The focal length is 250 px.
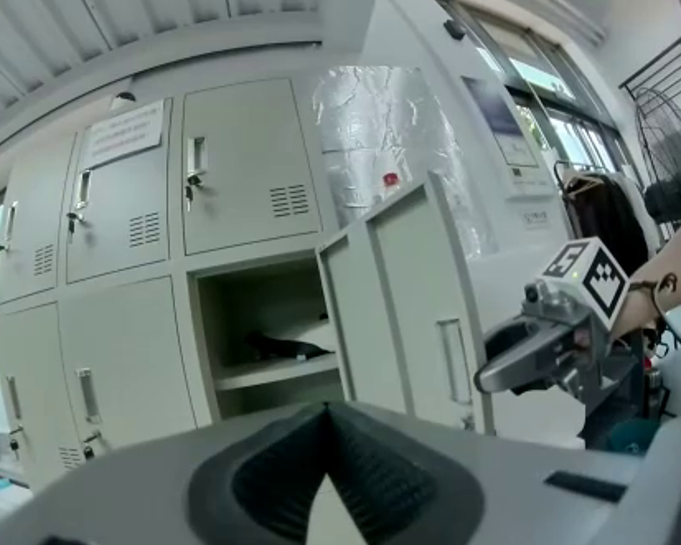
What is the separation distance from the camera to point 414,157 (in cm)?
60.5

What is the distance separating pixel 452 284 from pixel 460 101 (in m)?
1.52

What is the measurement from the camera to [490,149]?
3.822 ft

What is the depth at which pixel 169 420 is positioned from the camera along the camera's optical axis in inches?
13.38

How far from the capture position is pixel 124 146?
41.3 centimetres

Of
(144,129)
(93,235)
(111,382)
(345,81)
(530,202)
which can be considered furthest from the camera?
(530,202)

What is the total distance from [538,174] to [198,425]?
6.098 feet

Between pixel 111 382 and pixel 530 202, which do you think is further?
pixel 530 202

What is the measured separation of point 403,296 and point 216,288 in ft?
1.64

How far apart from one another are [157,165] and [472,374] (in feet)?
2.08

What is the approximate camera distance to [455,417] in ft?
0.78

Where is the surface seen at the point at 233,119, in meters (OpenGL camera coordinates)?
(-0.230, 0.337, -0.470)

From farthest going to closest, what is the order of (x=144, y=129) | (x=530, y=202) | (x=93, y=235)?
(x=530, y=202) > (x=144, y=129) > (x=93, y=235)

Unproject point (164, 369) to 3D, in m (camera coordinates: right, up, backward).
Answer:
(-0.307, -0.168, -0.357)

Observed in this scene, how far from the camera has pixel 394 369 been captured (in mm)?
314

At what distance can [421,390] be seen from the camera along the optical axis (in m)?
0.29

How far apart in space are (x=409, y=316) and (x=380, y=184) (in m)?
0.38

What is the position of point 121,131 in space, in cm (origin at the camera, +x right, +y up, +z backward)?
(-50.9, 34.1, -41.9)

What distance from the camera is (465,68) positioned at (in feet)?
4.31

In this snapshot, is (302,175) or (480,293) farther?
(302,175)

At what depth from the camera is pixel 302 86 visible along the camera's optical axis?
51.6 centimetres

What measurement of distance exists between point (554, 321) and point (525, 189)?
1335 millimetres
